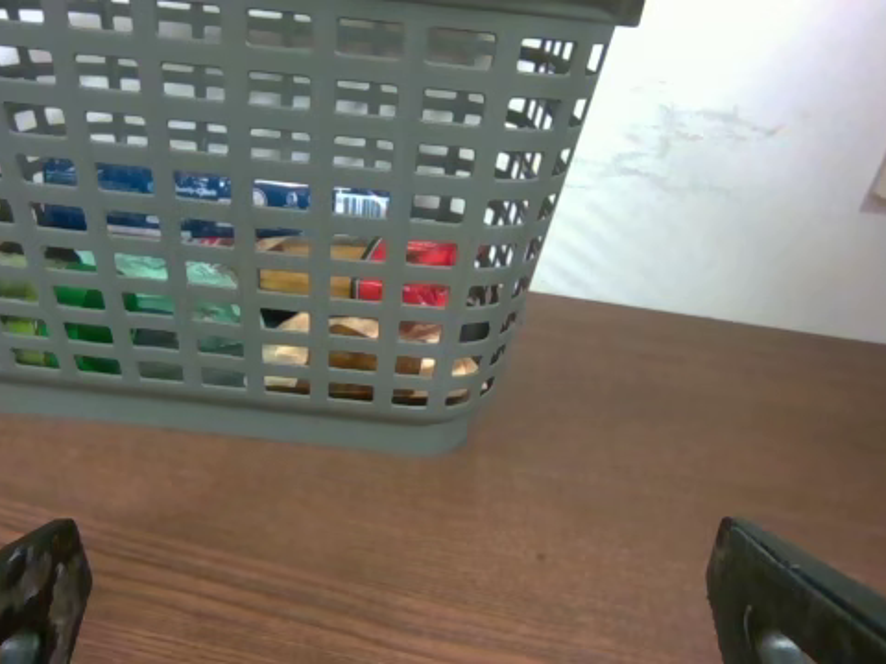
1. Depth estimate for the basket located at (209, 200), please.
27.8 centimeters
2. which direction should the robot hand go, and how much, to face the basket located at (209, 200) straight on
9.1 centimeters to the left / 1.1 centimeters up
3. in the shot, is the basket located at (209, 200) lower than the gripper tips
no
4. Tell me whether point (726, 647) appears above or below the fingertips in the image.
below
